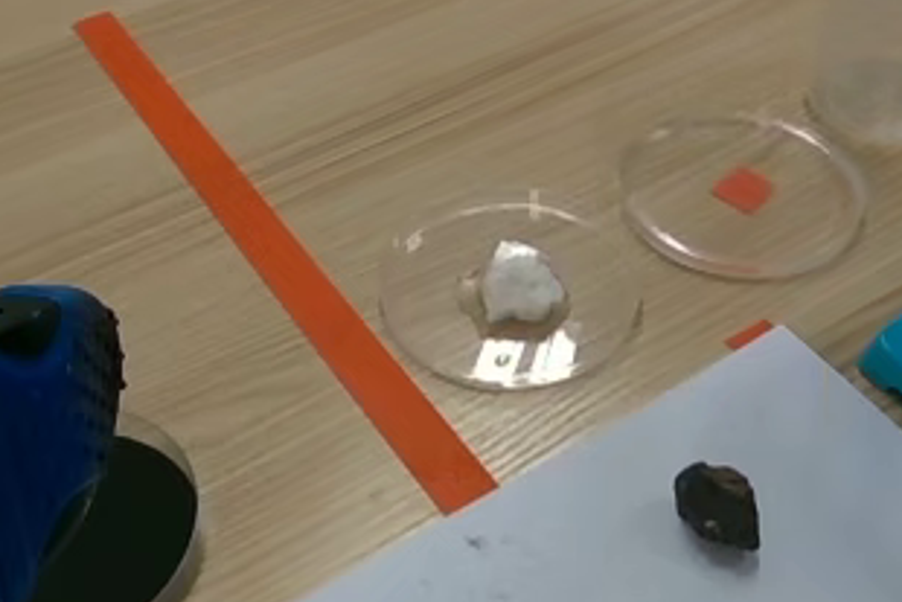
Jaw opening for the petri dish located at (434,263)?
8.9 cm.

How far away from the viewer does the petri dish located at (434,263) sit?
41.6 cm.

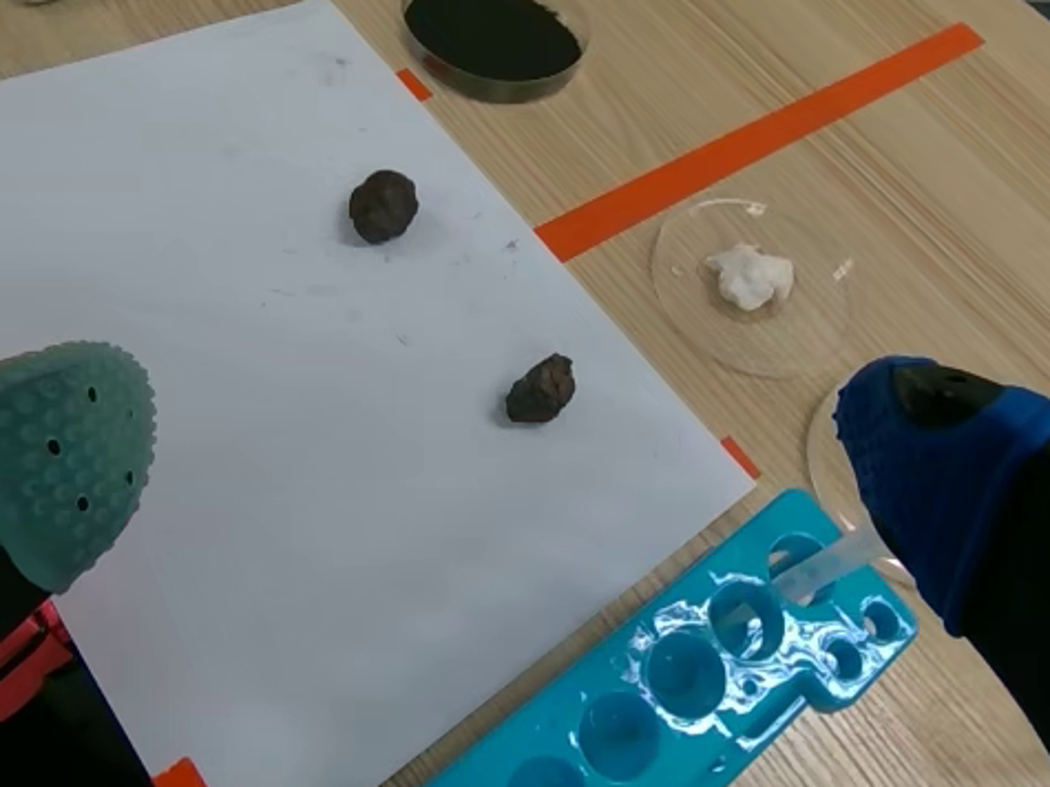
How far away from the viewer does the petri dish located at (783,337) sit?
36.0 cm.

